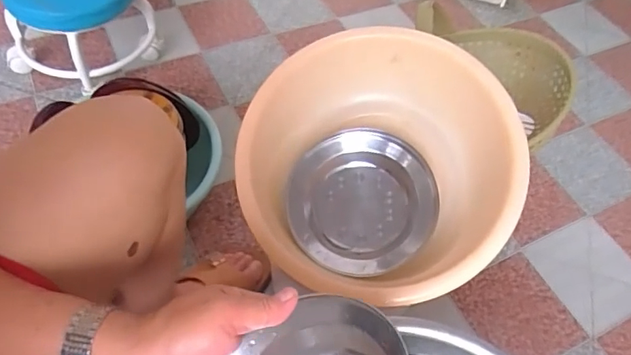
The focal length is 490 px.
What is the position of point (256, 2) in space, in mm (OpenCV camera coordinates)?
(-156, -461, 1295)

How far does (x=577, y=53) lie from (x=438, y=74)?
0.83 m

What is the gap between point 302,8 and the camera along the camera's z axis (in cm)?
130.1

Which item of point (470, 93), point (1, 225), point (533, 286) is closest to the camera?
point (1, 225)

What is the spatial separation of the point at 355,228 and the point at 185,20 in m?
0.87

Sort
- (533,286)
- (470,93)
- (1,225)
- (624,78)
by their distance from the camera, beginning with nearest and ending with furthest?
1. (1,225)
2. (470,93)
3. (533,286)
4. (624,78)

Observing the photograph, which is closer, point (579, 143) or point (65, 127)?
point (65, 127)

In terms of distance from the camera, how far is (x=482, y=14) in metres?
1.36

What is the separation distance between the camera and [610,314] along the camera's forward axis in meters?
0.88

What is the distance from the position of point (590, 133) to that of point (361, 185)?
0.73 metres

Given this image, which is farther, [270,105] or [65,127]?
[270,105]

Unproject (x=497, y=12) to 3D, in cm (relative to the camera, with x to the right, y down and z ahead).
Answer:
(50.5, -45.5, 134.8)

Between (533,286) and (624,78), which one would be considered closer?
(533,286)

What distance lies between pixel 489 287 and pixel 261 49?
73.4 cm

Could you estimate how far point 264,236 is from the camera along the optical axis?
22.82 inches

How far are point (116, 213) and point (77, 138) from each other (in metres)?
0.07

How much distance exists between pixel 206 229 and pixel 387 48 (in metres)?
0.48

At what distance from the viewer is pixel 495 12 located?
4.427 feet

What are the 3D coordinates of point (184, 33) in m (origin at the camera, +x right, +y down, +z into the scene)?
(-0.331, -0.362, 1.237)

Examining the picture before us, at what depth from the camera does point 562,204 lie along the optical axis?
1.00 metres

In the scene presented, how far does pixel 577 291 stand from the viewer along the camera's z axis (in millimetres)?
895

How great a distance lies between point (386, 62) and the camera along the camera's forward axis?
0.65m

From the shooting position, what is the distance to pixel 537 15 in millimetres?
1357
